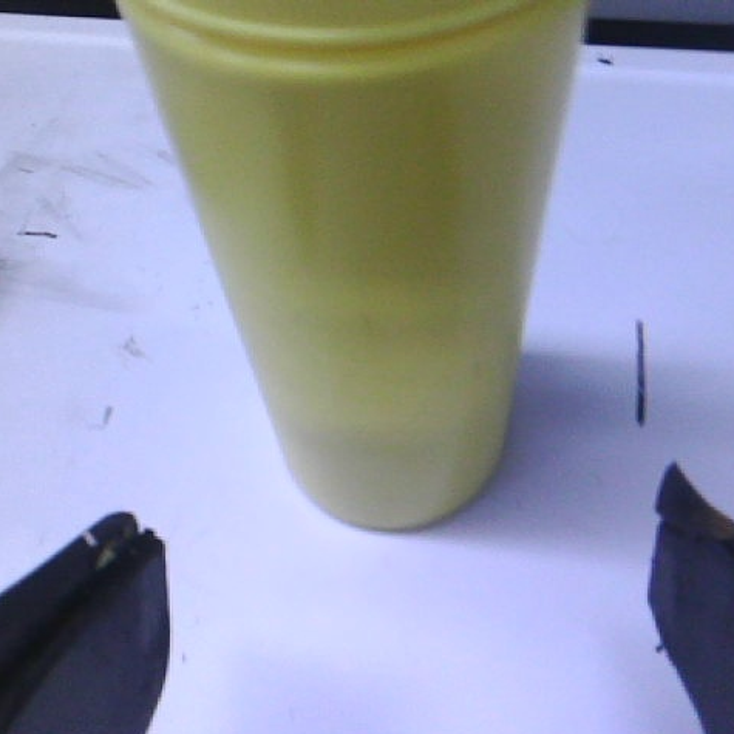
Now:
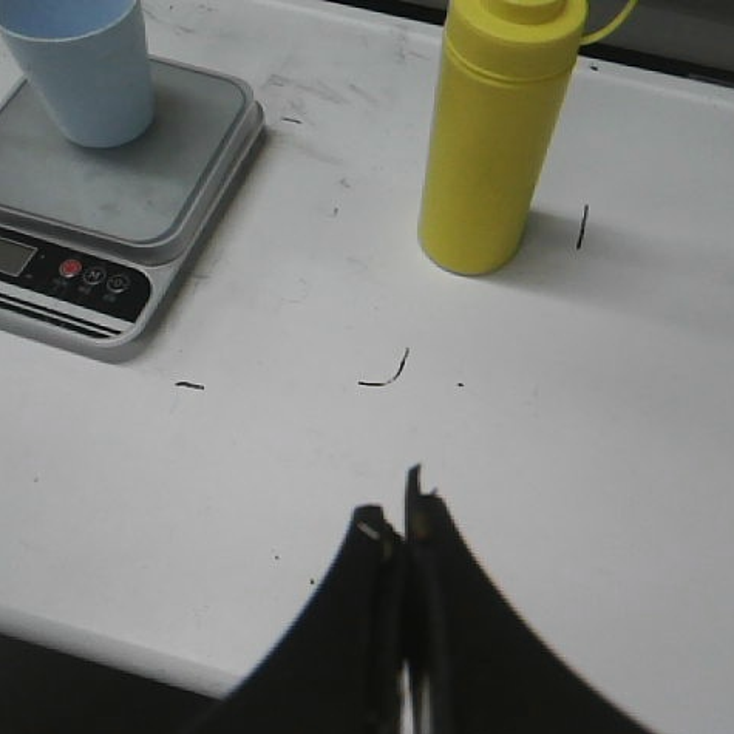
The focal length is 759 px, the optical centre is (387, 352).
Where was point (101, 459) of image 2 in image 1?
out of view
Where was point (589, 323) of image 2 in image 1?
hidden
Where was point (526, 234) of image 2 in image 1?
[520, 411]
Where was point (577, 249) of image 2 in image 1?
[638, 424]
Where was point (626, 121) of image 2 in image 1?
[682, 143]
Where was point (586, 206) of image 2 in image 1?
[639, 325]
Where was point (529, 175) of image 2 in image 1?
[498, 321]
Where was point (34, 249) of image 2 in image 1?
out of view
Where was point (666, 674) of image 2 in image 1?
out of view
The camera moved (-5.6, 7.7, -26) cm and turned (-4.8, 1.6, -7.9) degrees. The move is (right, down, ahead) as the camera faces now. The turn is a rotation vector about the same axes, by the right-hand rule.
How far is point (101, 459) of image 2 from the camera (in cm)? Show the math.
In image 1: out of view, so can't triangulate
Estimated depth ≈ 38.8 cm
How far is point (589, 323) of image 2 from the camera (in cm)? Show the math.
In image 1: hidden, so can't triangulate
Estimated depth ≈ 44.7 cm
